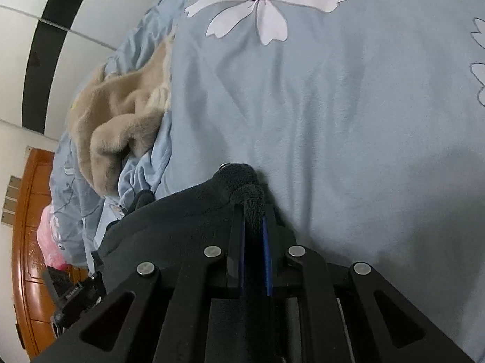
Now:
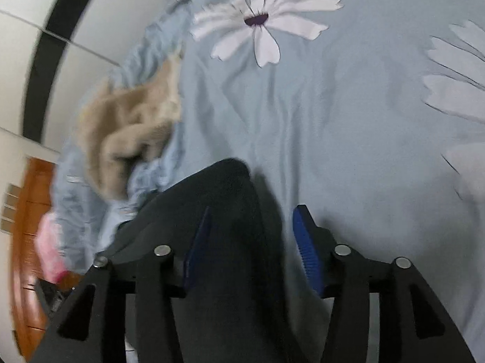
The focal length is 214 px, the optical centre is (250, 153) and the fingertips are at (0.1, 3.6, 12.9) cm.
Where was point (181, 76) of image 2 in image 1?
[172, 58]
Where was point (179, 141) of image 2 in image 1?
[168, 135]
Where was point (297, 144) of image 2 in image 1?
[312, 143]
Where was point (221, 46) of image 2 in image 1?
[217, 22]
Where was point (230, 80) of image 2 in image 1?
[226, 61]
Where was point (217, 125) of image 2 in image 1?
[210, 116]
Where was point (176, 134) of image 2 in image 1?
[165, 126]
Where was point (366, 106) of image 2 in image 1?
[403, 98]
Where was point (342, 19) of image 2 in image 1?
out of view
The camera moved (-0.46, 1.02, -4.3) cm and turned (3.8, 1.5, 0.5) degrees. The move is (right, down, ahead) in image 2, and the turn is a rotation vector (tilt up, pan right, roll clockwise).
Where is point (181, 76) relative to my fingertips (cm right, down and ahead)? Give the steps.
In image 1: (172, 58)
Lens distortion: too large to triangulate
Depth ≈ 28.3 cm
Right of the camera ≈ -9.9 cm
Down from the camera ≈ -11.2 cm
Offset = (right, down, depth) − fingertips = (-9.9, -11.2, 28.3) − (0.1, 3.6, 12.9) = (-10.0, -14.8, 15.4) cm
Between the fingers? no
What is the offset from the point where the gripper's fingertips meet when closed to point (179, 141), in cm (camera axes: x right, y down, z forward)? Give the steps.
In image 1: (168, 135)
Lens distortion: small
Without the rotation = (168, 135) rotated by (-3.8, -1.5, -0.5) degrees = (162, 150)
Shift in x = 162 − 179 = -17 px
Pixels from centre = 162 − 250 = -88 px
Depth = (focal length × move right − pixels from centre × move ahead) ÷ shift = (214 × (-0.46) − (-88) × (-4.3)) ÷ (-17) = (-98.44 − 378.4) ÷ (-17) = -476.84 ÷ (-17) = 28.0 cm
Right of the camera ≈ -9.7 cm
Down from the camera ≈ -1.6 cm
Offset = (right, down, depth) − fingertips = (-9.7, -1.6, 28.0) − (0.1, 3.6, 12.9) = (-9.8, -5.2, 15.1) cm
Between the fingers? no
